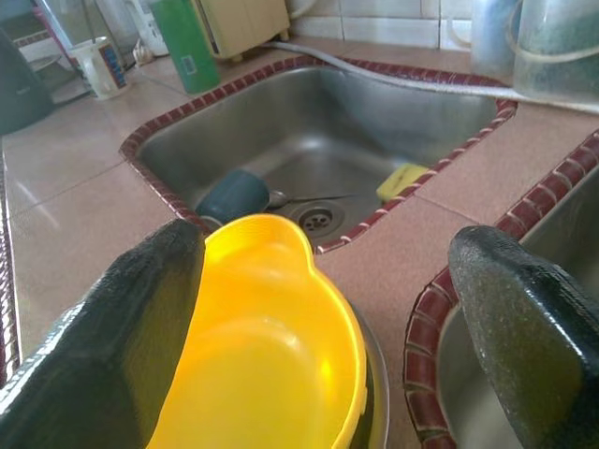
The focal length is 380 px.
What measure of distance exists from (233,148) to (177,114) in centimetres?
10.5

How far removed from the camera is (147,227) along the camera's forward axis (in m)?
0.343

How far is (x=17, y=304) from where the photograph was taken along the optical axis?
0.303m

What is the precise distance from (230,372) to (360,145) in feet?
1.628

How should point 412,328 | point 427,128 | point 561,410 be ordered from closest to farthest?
1. point 561,410
2. point 412,328
3. point 427,128

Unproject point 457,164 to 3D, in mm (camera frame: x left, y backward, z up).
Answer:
(-129, -307, 46)

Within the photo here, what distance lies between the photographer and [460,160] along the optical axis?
0.310 metres

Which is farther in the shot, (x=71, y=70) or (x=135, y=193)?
(x=71, y=70)

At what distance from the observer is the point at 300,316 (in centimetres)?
17.0

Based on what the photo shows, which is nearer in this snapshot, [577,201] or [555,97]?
[577,201]

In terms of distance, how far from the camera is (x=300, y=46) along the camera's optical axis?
66.8cm

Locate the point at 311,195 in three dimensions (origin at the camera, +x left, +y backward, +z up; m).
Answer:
(-0.019, -0.598, 0.040)

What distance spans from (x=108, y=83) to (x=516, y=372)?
2.600 feet

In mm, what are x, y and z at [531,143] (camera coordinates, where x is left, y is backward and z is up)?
(-189, -304, 62)

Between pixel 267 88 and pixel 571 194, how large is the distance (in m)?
0.483

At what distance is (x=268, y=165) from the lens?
66.5 centimetres

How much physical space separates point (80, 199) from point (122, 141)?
13.9cm

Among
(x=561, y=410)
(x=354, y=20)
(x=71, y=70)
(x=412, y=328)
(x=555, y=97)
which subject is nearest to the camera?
(x=561, y=410)

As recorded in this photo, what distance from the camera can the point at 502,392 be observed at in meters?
0.078

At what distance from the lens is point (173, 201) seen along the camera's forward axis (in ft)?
1.211

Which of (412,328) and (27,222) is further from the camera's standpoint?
(27,222)

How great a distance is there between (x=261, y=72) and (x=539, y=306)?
632 mm

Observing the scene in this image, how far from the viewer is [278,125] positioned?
2.176 feet
